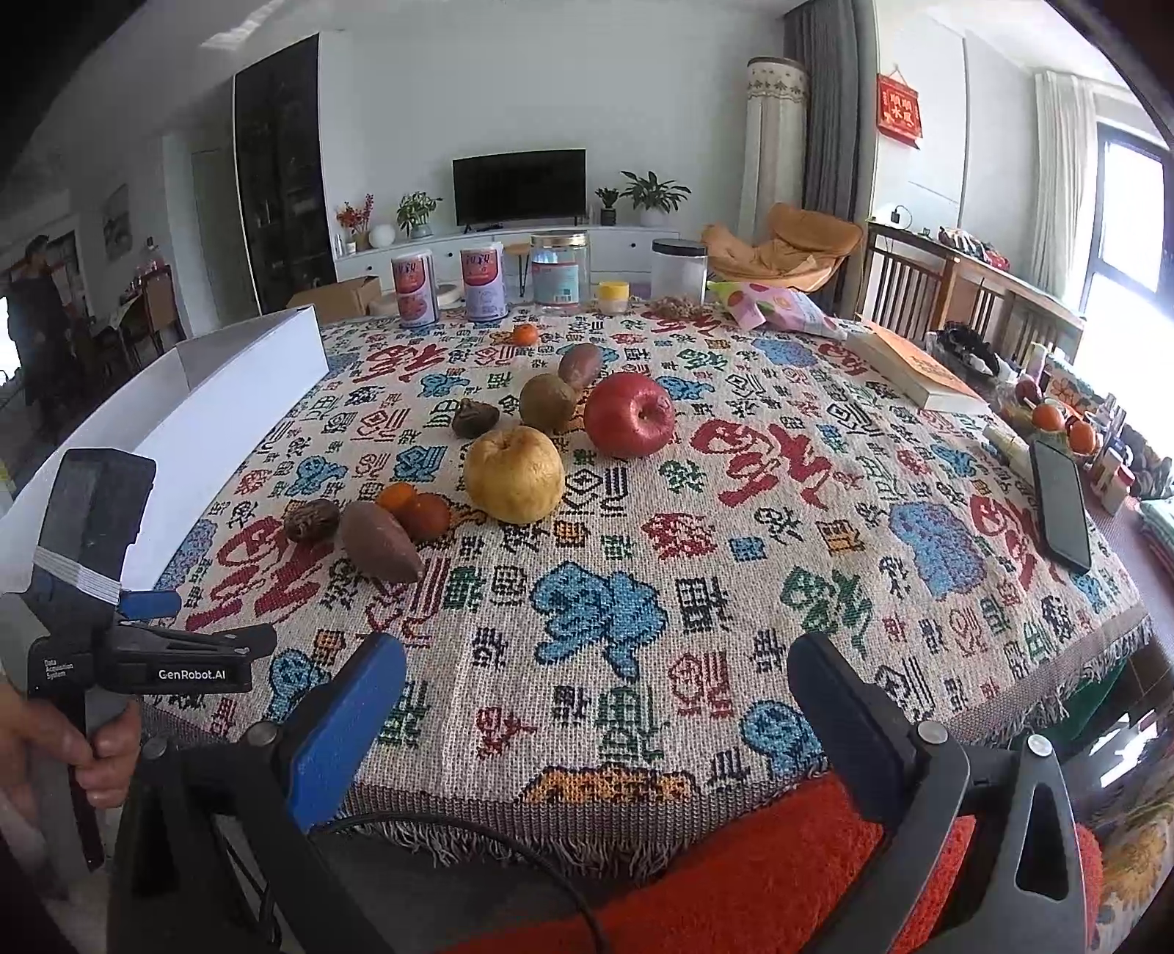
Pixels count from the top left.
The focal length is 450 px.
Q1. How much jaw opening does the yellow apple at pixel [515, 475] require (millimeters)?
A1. The yellow apple at pixel [515, 475] measures 62 millimeters across.

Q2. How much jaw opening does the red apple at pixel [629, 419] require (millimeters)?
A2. The red apple at pixel [629, 419] measures 67 millimeters across.

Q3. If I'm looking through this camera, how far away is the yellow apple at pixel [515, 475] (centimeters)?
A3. The camera is separated from the yellow apple at pixel [515, 475] by 26.5 centimeters.

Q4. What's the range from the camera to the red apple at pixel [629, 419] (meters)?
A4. The estimated depth of the red apple at pixel [629, 419] from the camera is 0.316 meters.

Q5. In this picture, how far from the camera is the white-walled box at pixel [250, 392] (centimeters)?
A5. From the lens, the white-walled box at pixel [250, 392] is about 35.7 centimeters away.

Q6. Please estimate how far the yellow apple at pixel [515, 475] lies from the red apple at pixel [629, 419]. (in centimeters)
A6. From the yellow apple at pixel [515, 475] to the red apple at pixel [629, 419] it is 9.8 centimeters.

